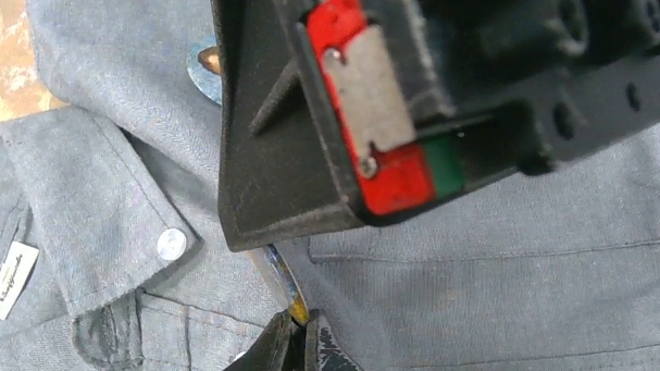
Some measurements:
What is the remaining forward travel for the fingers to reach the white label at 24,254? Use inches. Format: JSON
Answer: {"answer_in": 2.0}
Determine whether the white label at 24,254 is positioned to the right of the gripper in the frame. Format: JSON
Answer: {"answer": false}
